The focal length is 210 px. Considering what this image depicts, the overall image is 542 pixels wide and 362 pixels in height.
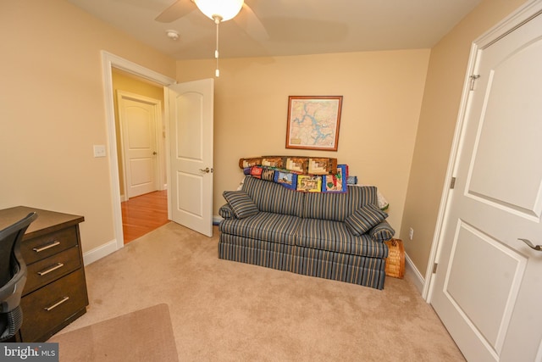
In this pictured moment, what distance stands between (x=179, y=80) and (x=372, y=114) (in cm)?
272

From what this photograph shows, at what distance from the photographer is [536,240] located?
99cm

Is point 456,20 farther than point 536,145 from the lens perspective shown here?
Yes

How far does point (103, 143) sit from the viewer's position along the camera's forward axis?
2.20m

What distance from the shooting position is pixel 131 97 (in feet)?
13.6

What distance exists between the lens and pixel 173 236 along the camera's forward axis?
281cm

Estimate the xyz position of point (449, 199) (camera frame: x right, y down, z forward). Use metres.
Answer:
(1.41, 0.15, 1.66)

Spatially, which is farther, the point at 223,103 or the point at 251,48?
the point at 223,103

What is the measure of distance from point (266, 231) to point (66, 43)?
7.97 feet

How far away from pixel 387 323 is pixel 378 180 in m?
1.58

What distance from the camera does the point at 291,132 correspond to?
2801 millimetres

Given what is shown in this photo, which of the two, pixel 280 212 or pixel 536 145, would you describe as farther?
pixel 280 212

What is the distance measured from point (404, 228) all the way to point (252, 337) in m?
2.12

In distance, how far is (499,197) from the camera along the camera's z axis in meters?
1.20

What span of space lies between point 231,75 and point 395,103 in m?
2.13

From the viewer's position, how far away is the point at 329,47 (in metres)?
2.38

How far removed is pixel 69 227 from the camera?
141 cm

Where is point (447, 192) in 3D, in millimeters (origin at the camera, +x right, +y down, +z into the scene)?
(1399, 87, 1667)

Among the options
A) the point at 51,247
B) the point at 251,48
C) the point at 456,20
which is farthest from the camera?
the point at 251,48

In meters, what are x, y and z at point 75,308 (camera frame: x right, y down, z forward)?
(-1.37, 0.89, 1.47)

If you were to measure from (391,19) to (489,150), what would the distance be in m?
1.33

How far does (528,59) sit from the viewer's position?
3.66 feet

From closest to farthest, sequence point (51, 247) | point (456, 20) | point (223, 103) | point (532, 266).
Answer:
point (532, 266)
point (51, 247)
point (456, 20)
point (223, 103)
